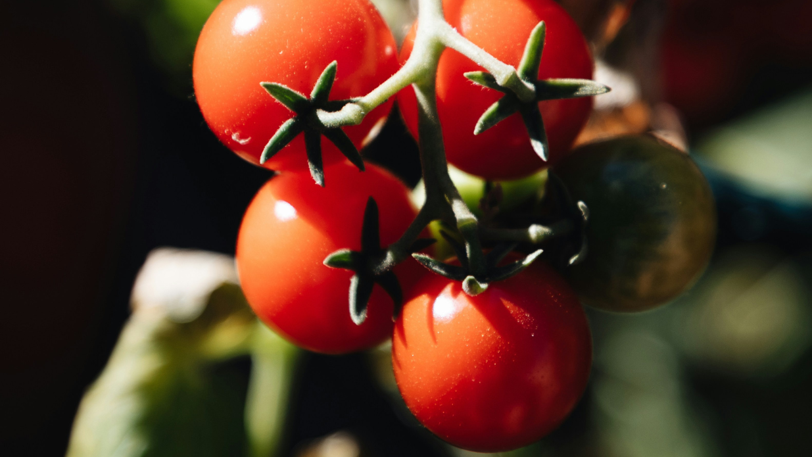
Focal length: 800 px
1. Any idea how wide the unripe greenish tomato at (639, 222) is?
Somewhere near 2.8 cm.
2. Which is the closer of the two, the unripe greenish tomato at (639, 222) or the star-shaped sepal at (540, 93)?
That's the star-shaped sepal.
